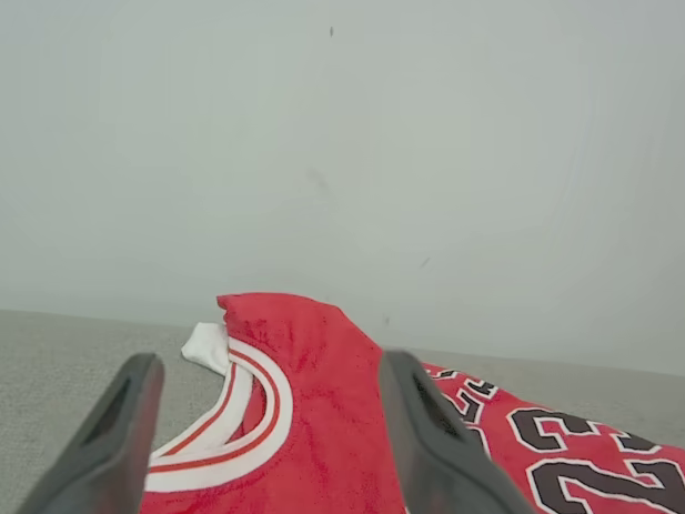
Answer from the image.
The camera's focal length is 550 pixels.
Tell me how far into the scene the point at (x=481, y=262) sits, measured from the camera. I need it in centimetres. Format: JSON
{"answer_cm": 72.8}
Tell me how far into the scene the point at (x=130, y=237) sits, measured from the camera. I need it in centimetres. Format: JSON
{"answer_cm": 61.1}
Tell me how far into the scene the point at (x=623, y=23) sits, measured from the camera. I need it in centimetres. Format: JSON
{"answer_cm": 65.3}
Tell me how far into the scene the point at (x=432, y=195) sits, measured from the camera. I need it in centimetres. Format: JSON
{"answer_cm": 67.9}
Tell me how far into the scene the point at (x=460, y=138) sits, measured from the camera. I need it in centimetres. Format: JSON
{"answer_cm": 66.0}
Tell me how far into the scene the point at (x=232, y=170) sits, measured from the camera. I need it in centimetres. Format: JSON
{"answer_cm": 61.2}
